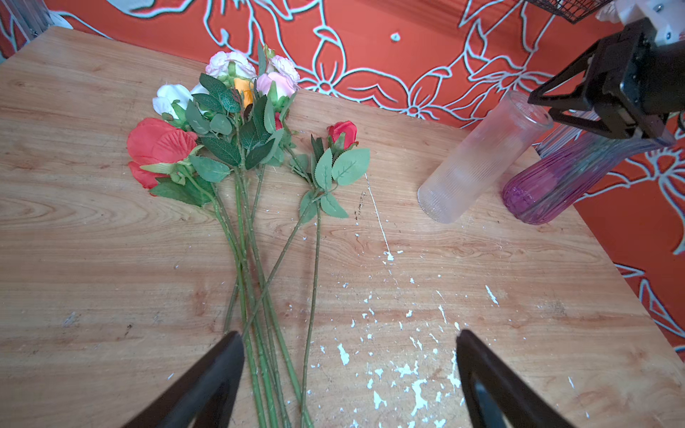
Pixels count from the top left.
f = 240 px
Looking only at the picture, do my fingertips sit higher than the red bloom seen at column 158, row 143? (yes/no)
No.

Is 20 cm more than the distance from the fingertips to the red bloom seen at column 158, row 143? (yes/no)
no

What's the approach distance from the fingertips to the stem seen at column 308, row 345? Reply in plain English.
It's 10.3 cm.

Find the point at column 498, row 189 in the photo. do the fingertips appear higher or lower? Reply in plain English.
In the photo, the fingertips appear lower than the point at column 498, row 189.

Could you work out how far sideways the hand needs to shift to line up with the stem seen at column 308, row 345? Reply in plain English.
4.0 cm to the left or so.

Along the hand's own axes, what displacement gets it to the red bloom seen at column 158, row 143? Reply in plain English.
Move 22.1 cm to the left, 2.3 cm up and 22.4 cm forward.

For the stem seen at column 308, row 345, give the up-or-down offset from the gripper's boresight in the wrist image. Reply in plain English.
The stem seen at column 308, row 345 is 14.8 cm down.

